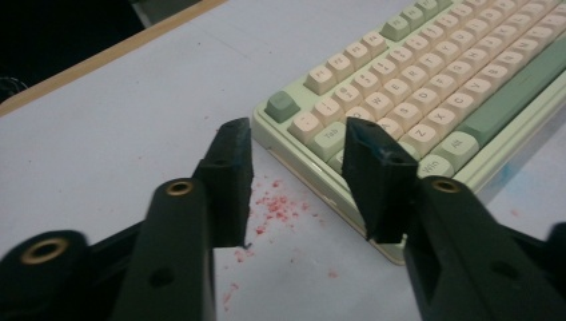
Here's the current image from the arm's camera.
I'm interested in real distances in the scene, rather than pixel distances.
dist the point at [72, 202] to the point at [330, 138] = 20.9 centimeters
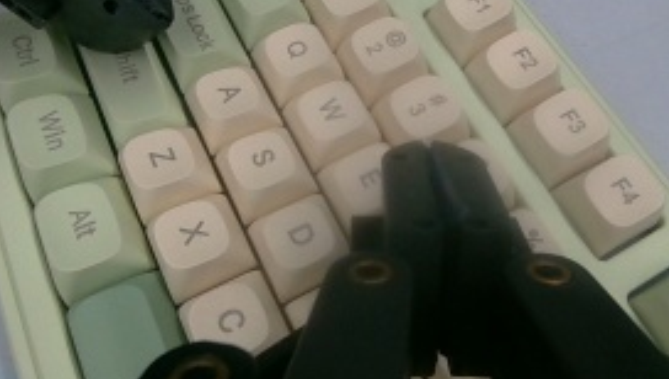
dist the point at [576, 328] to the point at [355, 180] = 6.2 centimeters
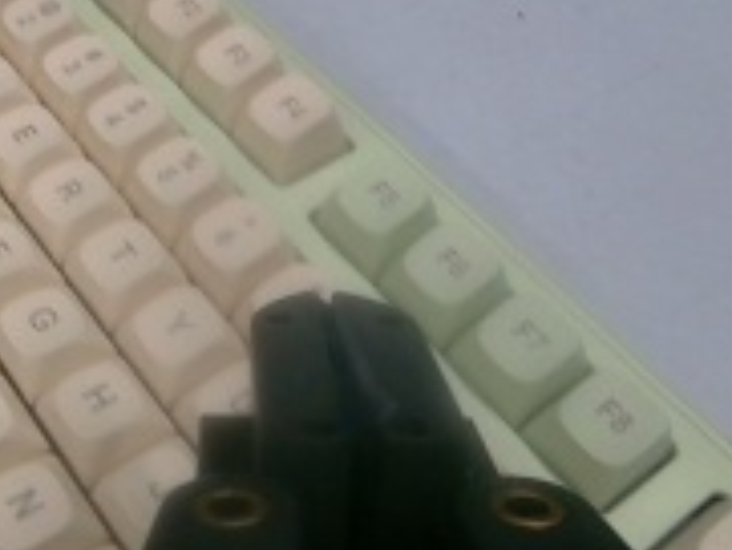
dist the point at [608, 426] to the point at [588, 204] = 9.9 centimeters
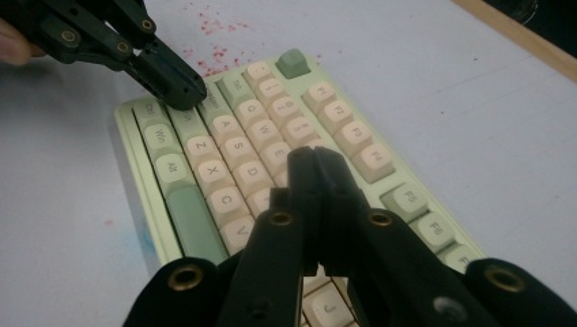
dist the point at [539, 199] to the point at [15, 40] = 32.1 centimeters
